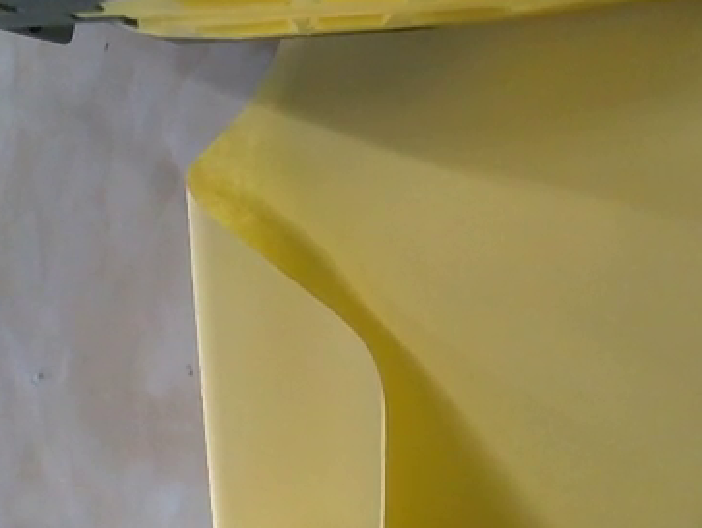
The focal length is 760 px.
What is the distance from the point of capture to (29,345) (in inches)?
7.84

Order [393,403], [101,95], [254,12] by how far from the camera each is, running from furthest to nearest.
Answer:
[101,95], [393,403], [254,12]

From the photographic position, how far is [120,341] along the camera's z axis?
16.4 cm

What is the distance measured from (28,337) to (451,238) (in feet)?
0.47

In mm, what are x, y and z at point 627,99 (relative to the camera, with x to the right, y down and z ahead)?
(31, -18, 86)

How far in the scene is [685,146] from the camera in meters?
0.08

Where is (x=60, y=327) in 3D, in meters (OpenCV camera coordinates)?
(-0.071, 0.016, 0.187)

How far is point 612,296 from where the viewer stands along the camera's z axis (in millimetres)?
83

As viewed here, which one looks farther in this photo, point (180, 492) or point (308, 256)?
point (180, 492)

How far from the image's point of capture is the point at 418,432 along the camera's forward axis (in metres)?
0.10

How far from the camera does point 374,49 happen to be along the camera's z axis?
0.12m

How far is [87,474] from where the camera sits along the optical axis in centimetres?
16.8

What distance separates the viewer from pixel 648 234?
3.20 inches

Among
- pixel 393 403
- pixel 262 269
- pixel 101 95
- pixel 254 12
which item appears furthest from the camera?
pixel 101 95

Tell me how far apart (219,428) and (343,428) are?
0.03 metres

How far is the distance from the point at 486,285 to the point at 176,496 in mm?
79

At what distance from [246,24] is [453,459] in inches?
2.25

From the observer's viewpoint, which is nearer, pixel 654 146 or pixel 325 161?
pixel 654 146

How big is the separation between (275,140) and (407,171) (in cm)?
3.2

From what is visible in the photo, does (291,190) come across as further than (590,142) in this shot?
Yes

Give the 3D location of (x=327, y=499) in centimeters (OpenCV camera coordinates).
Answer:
(-0.3, 3.4, 10.7)

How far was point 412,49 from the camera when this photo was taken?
11.1 centimetres
